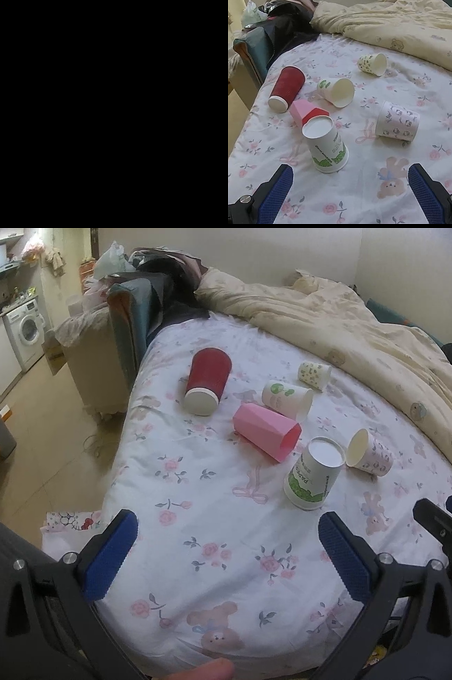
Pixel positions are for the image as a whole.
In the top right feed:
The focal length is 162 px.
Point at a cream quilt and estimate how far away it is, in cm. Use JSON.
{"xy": [448, 34], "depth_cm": 44.7}
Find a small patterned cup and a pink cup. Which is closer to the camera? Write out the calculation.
Small patterned cup: pixel (373, 63), depth ≈ 43.5 cm
Pink cup: pixel (307, 111), depth ≈ 30.6 cm
Comparison: 30.6 < 43.5
Closer: pink cup
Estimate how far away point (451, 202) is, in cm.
6.6
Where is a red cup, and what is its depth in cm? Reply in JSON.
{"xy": [286, 89], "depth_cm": 41.2}
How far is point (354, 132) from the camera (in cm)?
33.3
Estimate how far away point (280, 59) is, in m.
0.657
